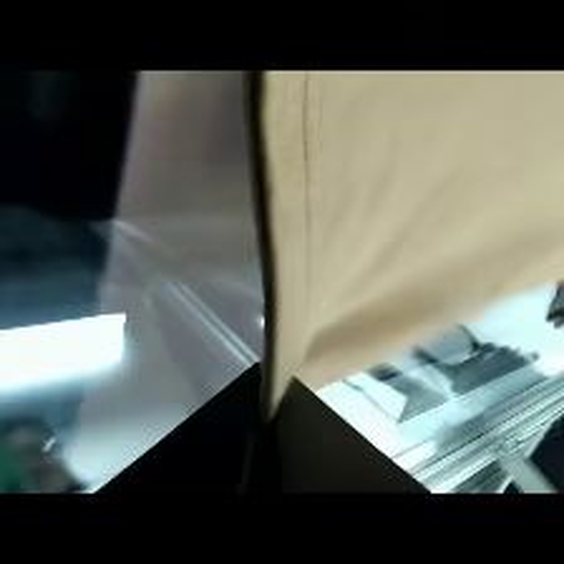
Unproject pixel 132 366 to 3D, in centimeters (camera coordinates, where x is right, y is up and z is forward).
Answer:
(-4.3, -2.4, 19.8)

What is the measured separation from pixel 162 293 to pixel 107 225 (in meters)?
0.035

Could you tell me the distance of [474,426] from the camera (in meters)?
0.512

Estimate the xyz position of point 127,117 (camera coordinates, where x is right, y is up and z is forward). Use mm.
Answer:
(-32, 42, 144)

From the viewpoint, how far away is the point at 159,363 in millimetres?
205

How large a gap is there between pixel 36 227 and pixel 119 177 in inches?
0.94

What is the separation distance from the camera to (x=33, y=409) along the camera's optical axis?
0.183 metres

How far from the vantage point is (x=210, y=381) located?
0.230 meters

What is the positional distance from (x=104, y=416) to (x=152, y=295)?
0.049 m

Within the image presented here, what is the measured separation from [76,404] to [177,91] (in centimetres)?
10.3

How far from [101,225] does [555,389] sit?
1.906ft

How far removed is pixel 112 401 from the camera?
7.93 inches

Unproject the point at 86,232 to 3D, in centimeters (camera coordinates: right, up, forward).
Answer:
(-4.5, 1.5, 15.6)

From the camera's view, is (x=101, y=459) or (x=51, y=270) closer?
(x=51, y=270)

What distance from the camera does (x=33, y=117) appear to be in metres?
0.131

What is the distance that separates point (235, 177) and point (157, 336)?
58 millimetres

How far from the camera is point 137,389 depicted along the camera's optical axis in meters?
0.206

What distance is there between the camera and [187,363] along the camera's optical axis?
0.215 metres

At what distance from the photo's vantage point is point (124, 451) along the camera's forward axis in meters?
0.222
